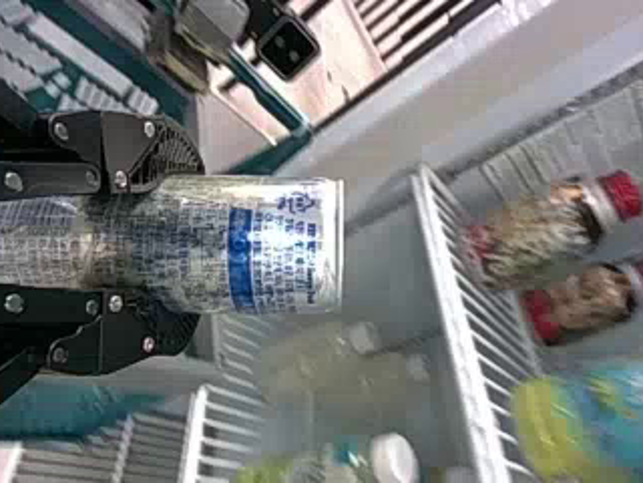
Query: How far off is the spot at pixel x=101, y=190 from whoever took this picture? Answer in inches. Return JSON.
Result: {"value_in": 5.5}
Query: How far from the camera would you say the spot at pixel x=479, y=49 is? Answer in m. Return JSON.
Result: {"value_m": 0.323}
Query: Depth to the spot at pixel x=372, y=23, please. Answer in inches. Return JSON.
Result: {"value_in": 117.1}
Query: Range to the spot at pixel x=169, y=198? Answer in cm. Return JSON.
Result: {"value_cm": 15.6}
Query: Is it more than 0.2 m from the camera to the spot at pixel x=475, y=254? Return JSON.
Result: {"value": true}
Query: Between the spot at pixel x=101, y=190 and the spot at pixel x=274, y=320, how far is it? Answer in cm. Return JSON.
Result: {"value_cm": 44.7}
